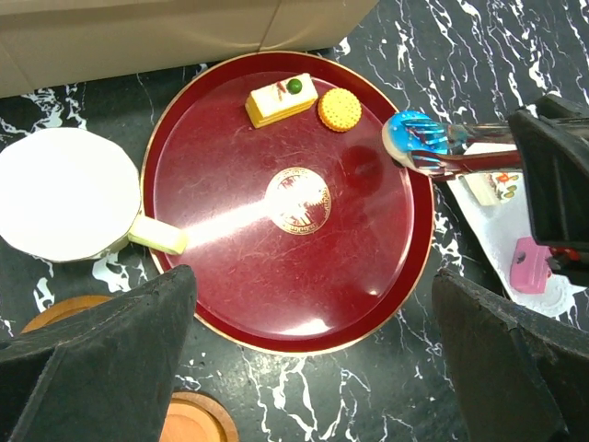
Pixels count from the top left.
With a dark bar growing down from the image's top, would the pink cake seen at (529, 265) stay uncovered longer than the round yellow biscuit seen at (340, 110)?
yes
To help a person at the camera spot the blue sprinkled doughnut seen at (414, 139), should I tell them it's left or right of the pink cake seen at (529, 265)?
left
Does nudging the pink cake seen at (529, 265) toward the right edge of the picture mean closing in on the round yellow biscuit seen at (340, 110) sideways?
no
